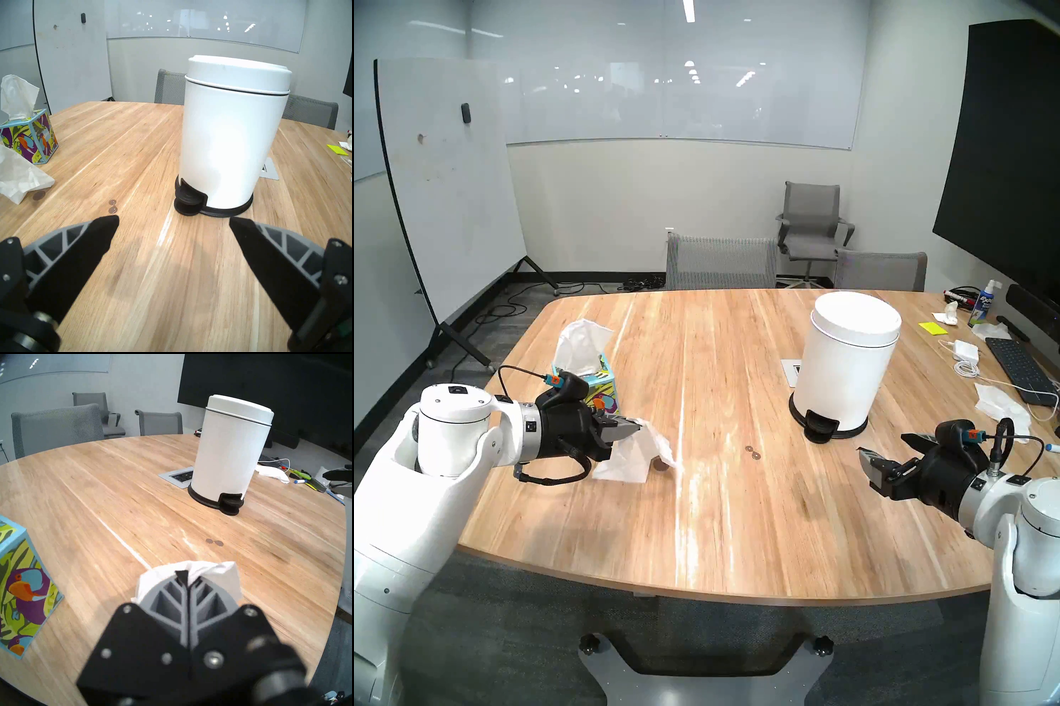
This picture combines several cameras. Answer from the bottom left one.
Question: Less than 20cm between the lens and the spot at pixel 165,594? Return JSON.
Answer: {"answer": true}

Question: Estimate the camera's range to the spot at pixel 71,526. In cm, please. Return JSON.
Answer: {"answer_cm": 34.8}

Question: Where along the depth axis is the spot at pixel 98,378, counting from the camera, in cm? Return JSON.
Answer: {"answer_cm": 190.7}

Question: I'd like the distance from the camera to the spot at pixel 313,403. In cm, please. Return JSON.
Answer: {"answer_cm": 74.3}

